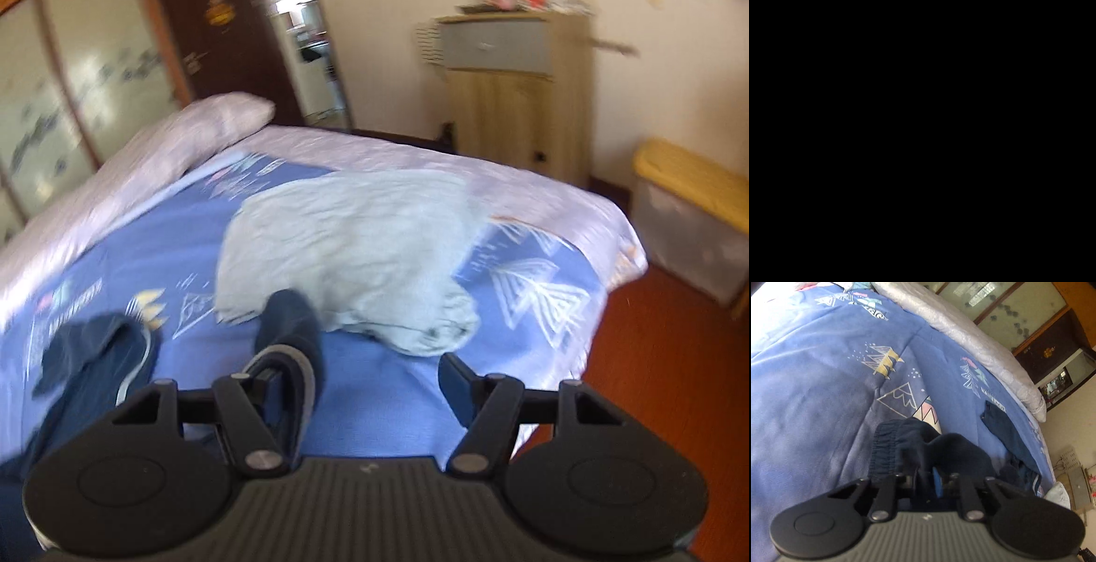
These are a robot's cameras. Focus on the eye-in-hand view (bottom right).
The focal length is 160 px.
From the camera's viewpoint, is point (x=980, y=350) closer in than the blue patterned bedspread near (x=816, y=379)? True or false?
false
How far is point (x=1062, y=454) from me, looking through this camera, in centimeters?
139cm
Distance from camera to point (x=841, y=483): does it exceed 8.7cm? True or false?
true
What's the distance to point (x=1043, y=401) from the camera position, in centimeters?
101cm
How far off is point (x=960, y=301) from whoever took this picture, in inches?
60in
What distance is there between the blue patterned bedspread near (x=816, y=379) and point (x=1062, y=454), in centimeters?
217cm
